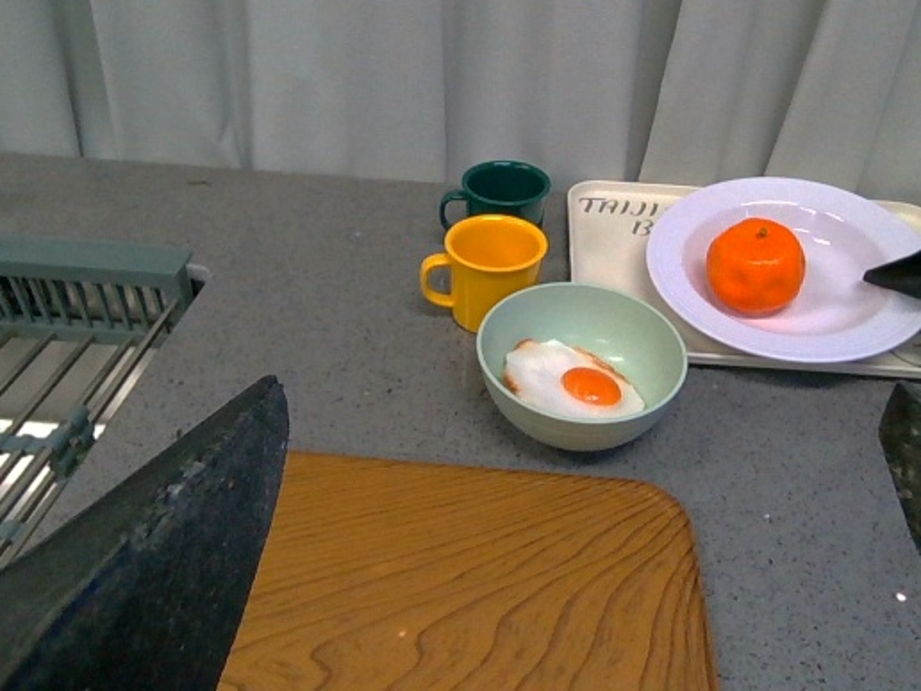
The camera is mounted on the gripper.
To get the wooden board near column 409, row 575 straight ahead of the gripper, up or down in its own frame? down
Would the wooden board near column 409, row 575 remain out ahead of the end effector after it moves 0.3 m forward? nope
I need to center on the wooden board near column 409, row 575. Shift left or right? left
